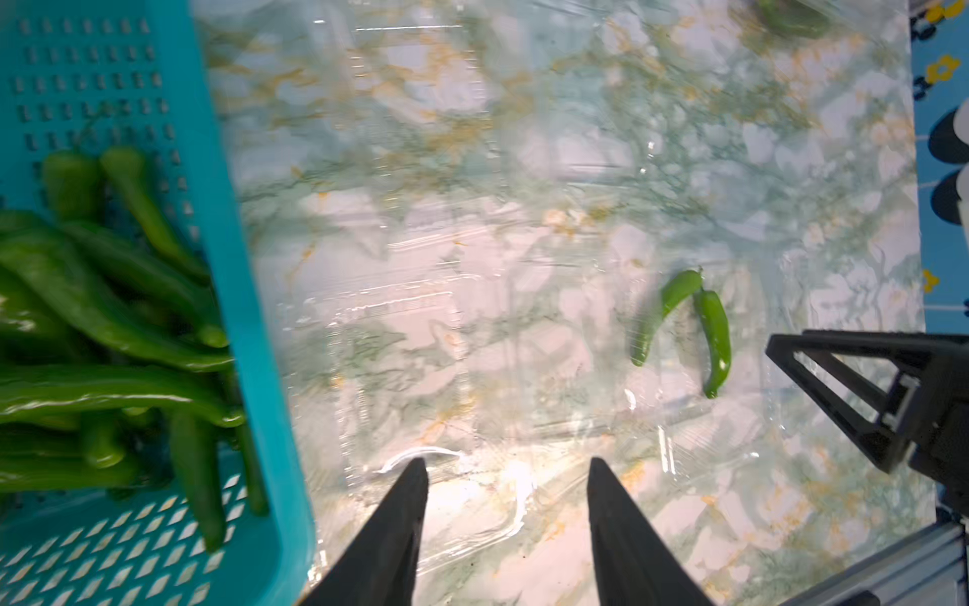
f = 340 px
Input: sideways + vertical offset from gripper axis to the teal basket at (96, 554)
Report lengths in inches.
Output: Left: 8.3 inches; down: 4.3 inches
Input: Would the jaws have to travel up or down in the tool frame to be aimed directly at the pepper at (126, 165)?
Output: Up
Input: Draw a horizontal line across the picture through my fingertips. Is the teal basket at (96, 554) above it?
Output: No
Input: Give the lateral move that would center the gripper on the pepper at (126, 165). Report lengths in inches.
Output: Left: 8.2 inches
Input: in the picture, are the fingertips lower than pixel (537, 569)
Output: No
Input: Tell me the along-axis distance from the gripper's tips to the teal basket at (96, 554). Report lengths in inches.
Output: Roughly 1.5 inches
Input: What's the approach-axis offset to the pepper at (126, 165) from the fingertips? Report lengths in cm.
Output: Roughly 13.5 centimeters
